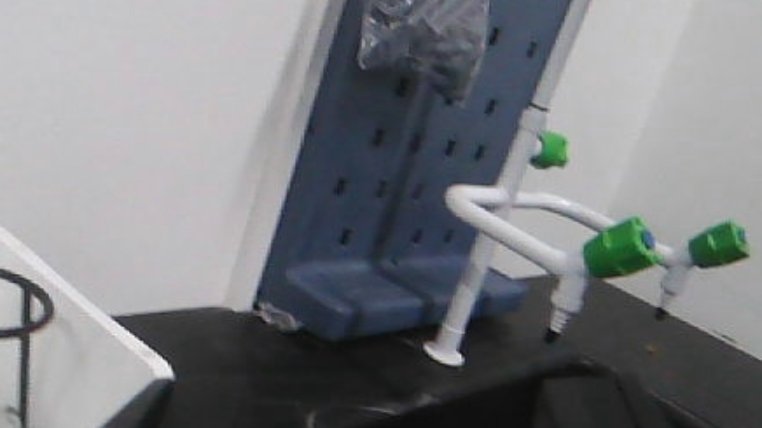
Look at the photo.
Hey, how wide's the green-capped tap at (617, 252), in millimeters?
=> 38 millimeters.
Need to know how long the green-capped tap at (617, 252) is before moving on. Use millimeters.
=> 55 millimeters.
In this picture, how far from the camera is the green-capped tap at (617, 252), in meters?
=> 0.667 meters.
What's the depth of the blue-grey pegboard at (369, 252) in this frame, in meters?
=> 0.962 meters.
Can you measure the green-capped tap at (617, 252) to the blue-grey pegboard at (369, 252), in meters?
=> 0.356 meters.
